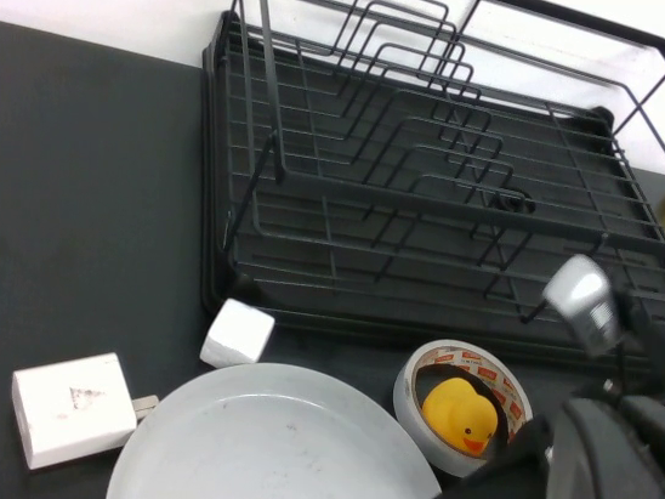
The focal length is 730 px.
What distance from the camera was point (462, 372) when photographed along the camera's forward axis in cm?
53.0

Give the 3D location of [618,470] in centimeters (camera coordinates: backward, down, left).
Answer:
(-8.7, 2.6, -3.4)

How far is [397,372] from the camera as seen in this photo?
0.51 metres

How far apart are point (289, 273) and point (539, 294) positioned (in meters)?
0.22

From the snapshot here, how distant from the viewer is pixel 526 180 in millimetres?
713

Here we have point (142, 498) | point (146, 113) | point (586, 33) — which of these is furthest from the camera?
point (586, 33)

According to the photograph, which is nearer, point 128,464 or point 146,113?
point 128,464

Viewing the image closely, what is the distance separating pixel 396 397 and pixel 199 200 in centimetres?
21.2

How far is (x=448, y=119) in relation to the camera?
72.6 cm

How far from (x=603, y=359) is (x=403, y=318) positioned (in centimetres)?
17.2

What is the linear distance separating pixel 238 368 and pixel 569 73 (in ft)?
1.67

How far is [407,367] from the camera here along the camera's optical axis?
49.4cm

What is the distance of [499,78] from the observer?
0.76 metres

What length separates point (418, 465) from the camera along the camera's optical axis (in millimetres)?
446

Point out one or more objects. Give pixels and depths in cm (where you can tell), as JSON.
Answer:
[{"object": "white cube", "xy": [237, 334], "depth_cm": 44.1}, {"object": "tape ring", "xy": [410, 380]}, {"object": "yellow duck", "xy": [464, 414], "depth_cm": 46.8}, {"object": "charger", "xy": [70, 409], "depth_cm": 38.1}]

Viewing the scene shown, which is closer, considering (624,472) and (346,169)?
(624,472)

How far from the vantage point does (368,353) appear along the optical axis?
51.0 cm

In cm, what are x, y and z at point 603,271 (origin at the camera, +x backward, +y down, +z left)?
(-35.3, 1.1, -12.9)
